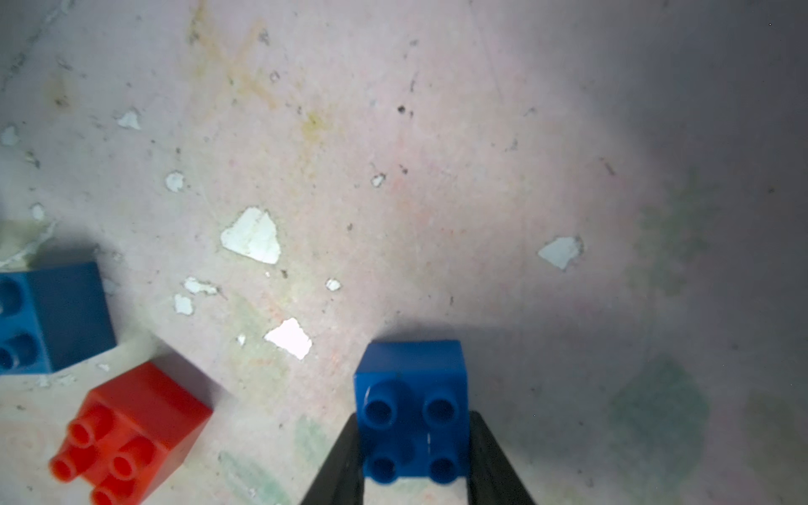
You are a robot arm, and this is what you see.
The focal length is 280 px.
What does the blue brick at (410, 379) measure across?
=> 3.1 centimetres
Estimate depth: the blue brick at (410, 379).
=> 8.0 centimetres
